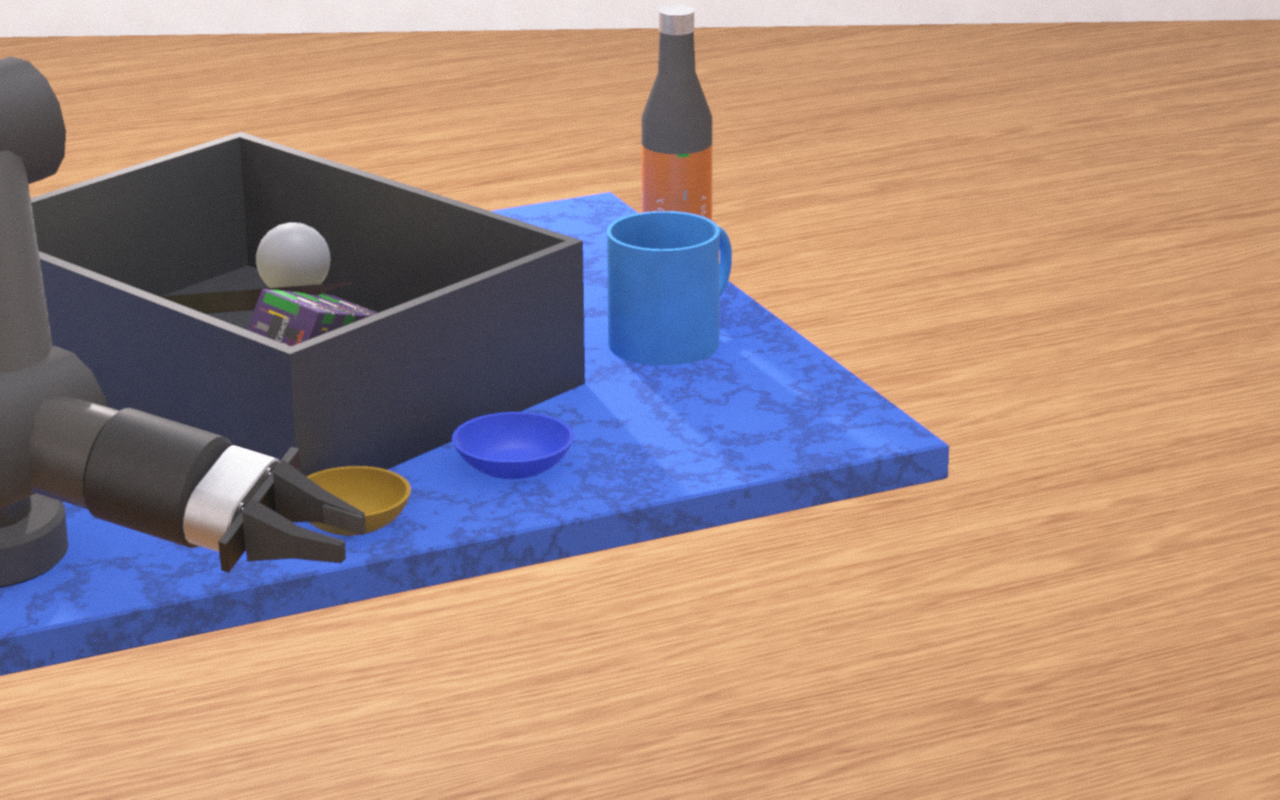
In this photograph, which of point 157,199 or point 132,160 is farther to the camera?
point 132,160

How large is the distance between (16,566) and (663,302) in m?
0.583

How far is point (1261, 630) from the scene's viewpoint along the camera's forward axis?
10.670ft

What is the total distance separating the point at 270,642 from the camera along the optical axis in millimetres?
3243

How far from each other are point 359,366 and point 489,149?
8.721 ft

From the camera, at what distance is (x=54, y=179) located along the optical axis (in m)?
4.648

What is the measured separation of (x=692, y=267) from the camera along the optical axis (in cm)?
233.6

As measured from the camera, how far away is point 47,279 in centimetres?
225.7

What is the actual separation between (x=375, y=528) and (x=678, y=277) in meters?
0.386

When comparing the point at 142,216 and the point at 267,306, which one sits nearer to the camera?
the point at 267,306

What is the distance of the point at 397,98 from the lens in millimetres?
5014

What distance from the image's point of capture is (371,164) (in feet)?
15.429

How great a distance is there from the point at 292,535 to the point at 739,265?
8.402ft

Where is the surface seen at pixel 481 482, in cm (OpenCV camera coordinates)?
(-11.6, 6.0, 216.5)

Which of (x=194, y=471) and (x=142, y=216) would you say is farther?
(x=142, y=216)

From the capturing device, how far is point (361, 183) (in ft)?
7.965

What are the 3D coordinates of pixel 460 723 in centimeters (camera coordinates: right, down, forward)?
(-18.6, 33.5, 307.8)
